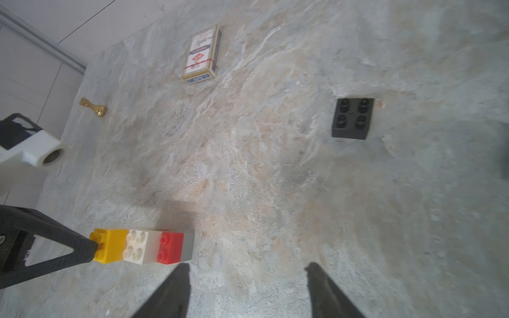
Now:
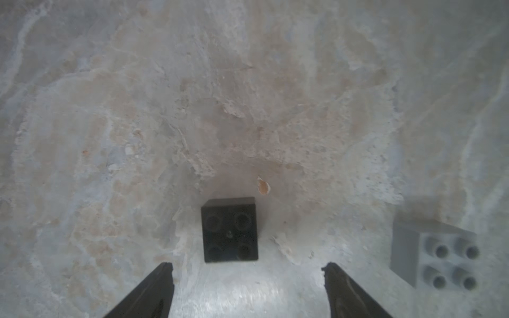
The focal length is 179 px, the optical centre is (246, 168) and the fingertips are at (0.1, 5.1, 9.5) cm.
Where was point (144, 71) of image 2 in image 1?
[318, 47]
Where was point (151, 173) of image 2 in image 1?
[306, 94]
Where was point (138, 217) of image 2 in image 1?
[291, 115]
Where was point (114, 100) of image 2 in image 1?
[298, 60]
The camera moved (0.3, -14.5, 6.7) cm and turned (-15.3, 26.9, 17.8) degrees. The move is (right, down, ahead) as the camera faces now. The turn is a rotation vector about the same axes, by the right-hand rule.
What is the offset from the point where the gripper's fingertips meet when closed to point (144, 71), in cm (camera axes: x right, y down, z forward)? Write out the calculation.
Match in image 1: (318, 47)
Lens distortion: small, but non-square pixels can throw off triangulation
Estimated depth ≈ 11.8 cm
Right of the camera ≈ -6.7 cm
Down from the camera ≈ -6.0 cm
Offset = (right, down, depth) - fingertips = (-6.7, -6.0, 11.8) - (0.1, 5.1, 9.5) = (-6.8, -11.1, 2.3) cm
If I closed now, would that point be between the fingertips? no
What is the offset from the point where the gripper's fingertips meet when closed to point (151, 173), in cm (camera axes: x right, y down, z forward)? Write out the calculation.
Match in image 1: (306, 94)
Lens distortion: small
Corrected for the turn = (306, 94) rotated by (15.3, -26.9, -17.8) degrees = (185, 27)
Shift in y = 27 - 173 = -146 px
Pixels from centre = 27 - 168 = -141 px
Depth = (focal length × move down - pixels from centre × move ahead) / shift = (179 × (-14.5) - (-141) × 6.7) / (-146) = (-2595.5 - (-944.7)) / (-146) = -1650.8 / (-146) = 11.3 cm
Right of the camera = (x - centre x) × depth / focal length = (151 - 246) × 11.3 / 179 = -6.0 cm
Down from the camera = (y - centre y) × depth / focal length = (173 - 168) × 11.3 / 179 = 0.3 cm
Offset = (right, down, depth) - fingertips = (-6.0, 0.3, 11.3) - (0.1, 5.1, 9.5) = (-6.1, -4.8, 1.8) cm
If I closed now, would that point be between the fingertips? no
